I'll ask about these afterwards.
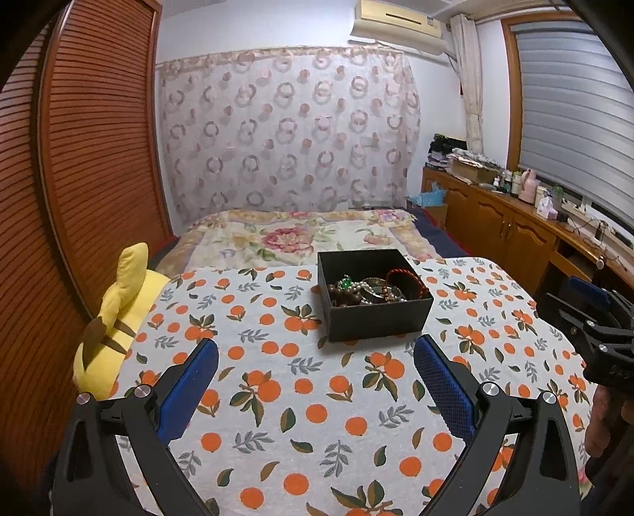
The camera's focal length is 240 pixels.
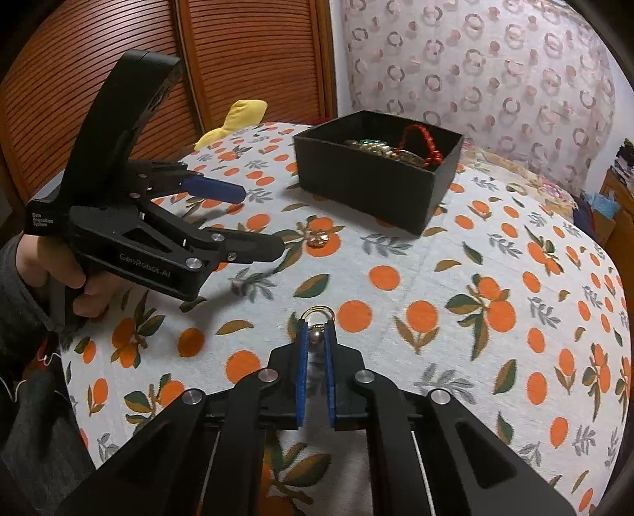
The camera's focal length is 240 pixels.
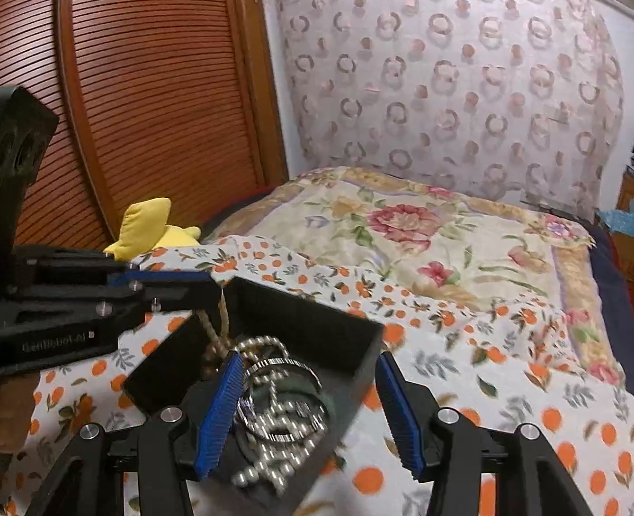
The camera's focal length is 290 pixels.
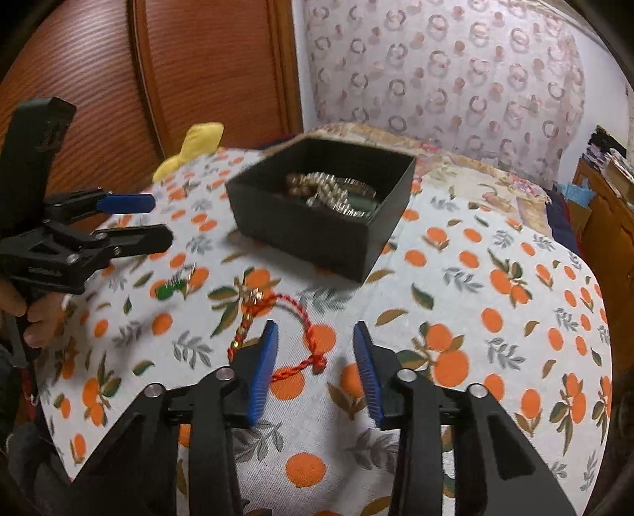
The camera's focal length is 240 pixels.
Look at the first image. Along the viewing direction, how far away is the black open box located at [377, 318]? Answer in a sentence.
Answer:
The black open box located at [377, 318] is at a depth of 27.1 centimeters.
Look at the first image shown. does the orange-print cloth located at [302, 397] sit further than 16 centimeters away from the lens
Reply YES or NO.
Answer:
YES.
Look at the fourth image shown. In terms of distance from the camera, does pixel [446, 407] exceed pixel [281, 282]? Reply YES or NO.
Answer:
NO.
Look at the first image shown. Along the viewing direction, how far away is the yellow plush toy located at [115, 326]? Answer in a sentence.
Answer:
From the lens, the yellow plush toy located at [115, 326] is about 39.2 centimeters away.
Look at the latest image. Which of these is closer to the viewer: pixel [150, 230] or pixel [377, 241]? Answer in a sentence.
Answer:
From the camera's viewpoint, the closer of pixel [150, 230] and pixel [377, 241] is pixel [150, 230].
